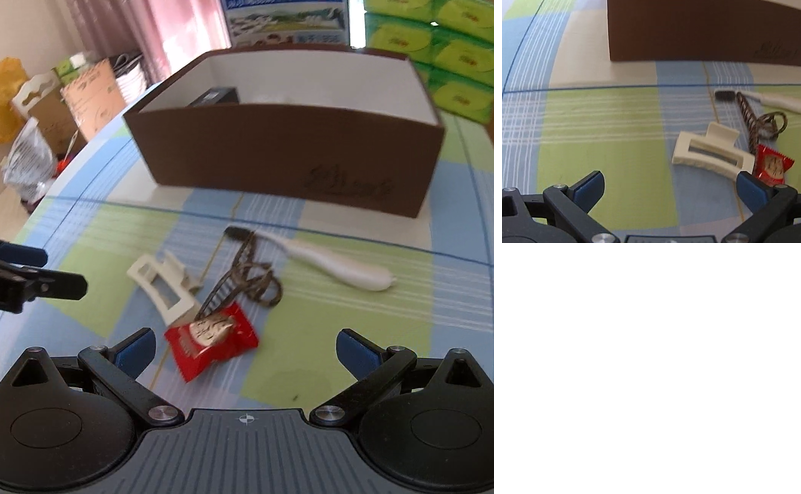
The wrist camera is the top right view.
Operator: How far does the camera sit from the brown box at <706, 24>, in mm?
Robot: It's roughly 256 mm from the lens.
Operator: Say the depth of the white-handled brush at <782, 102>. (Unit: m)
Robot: Its depth is about 0.289 m.
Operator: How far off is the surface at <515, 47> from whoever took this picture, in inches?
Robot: It's 12.2 in away.
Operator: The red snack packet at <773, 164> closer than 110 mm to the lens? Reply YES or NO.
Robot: NO.
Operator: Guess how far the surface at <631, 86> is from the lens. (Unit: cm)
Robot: The depth is 29.0 cm.
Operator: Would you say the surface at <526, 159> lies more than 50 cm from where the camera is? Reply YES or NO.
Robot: NO.
